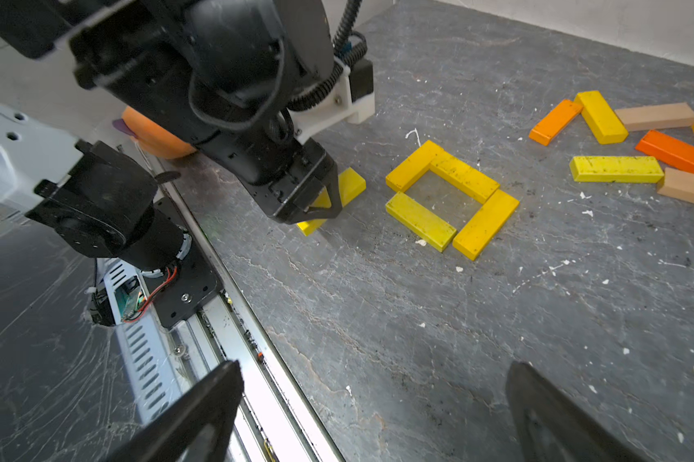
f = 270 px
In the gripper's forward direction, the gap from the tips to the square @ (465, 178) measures 0.28 metres.
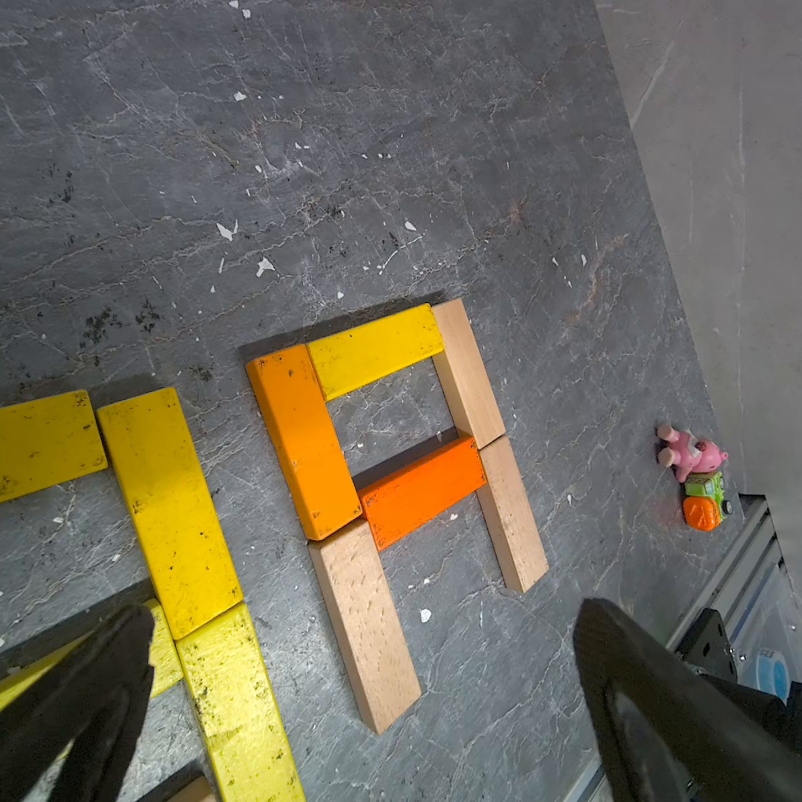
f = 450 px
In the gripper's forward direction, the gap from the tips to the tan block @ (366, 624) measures 0.08 metres.
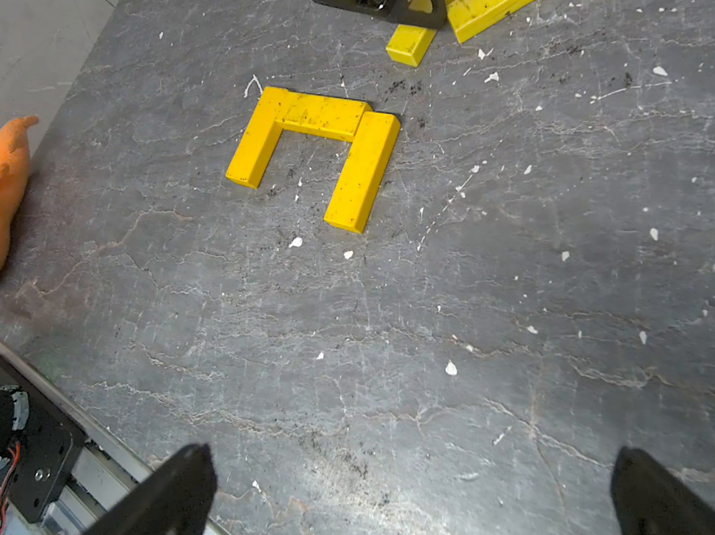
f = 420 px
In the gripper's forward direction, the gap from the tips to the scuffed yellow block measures 0.31 metres.
